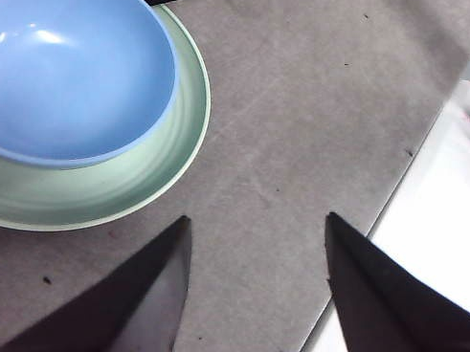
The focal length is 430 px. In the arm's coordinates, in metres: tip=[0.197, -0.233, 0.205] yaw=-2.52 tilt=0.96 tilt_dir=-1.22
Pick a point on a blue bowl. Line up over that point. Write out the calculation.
Blue bowl: at (53, 60)
Spot straight below the gripper: (157, 317)
Gap right in the image: about -0.093 m
Gap up in the image: about 0.148 m
Image right, in the arm's axes = (cos(yaw), sin(yaw)) = (cos(-2.52), sin(-2.52)) = (-0.813, -0.582)
Image up, in the arm's axes = (-sin(yaw), cos(yaw)) = (0.582, -0.813)
Move = gap right * image right + gap up * image up = -0.093 * (-0.813, -0.582) + 0.148 * (0.582, -0.813) = (0.162, -0.066) m
Target = tip + move = (0.197, -0.233) + (0.162, -0.066) = (0.359, -0.299) m
Distance to move = sqrt(0.162^2 + (-0.066)^2) = 0.175 m
Lined up to begin with (within 0.02 m)? 0.175 >= 0.02, so no
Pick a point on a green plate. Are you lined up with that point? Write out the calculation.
Green plate: at (91, 194)
Spot straight below the gripper: (157, 317)
Gap right in the image: about -0.053 m
Gap up in the image: about 0.064 m
Image right, in the arm's axes = (cos(yaw), sin(yaw)) = (cos(-2.52), sin(-2.52)) = (-0.813, -0.582)
Image up, in the arm's axes = (-sin(yaw), cos(yaw)) = (0.582, -0.813)
Move = gap right * image right + gap up * image up = -0.053 * (-0.813, -0.582) + 0.064 * (0.582, -0.813) = (0.080, -0.021) m
Target = tip + move = (0.197, -0.233) + (0.080, -0.021) = (0.277, -0.254) m
Distance to move = sqrt(0.080^2 + (-0.021)^2) = 0.083 m
Lined up (within 0.02 m)? 0.083 >= 0.02, so no
